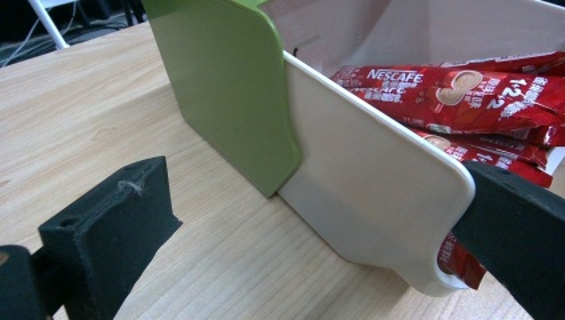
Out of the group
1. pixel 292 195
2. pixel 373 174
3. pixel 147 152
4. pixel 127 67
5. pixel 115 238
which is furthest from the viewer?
pixel 127 67

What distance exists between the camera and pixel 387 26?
213mm

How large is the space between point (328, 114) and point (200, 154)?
0.16 meters

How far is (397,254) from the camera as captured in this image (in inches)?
4.56

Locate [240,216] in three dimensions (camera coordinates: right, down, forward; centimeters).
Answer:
(-2.9, 3.8, 19.8)

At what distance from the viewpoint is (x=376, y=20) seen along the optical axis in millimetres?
214

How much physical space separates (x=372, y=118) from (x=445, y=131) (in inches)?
3.67

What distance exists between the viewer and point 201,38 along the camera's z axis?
0.492 feet

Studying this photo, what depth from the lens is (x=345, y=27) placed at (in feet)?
0.70

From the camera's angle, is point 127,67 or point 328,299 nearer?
point 328,299

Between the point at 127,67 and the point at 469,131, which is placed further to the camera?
the point at 127,67

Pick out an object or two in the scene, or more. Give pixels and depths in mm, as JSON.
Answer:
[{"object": "red sachets", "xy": [455, 87], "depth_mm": 155}]

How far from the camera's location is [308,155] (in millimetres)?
137

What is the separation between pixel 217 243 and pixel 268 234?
3.3 centimetres

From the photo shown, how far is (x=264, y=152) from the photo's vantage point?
16.6 cm

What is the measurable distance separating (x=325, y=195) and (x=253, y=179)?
74 mm

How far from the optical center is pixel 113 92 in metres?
0.29

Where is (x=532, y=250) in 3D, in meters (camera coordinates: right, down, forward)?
(0.054, 0.019, 0.062)
